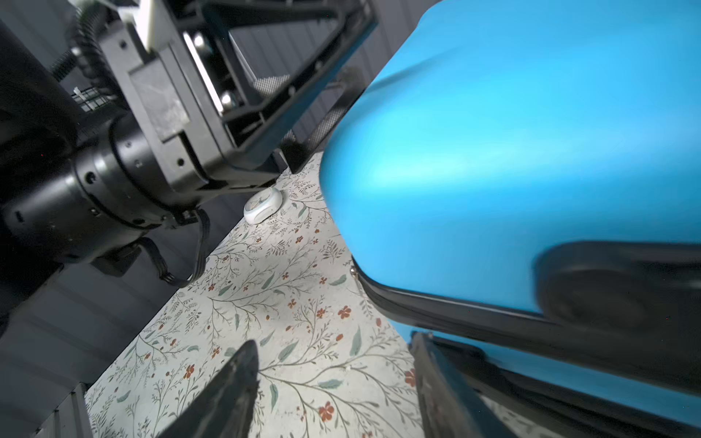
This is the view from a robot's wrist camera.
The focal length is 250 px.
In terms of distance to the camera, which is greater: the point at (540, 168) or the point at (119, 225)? The point at (119, 225).
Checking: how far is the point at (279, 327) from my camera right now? 0.339 meters.
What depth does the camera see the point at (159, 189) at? 0.127 meters.
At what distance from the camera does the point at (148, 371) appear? 0.405 meters.
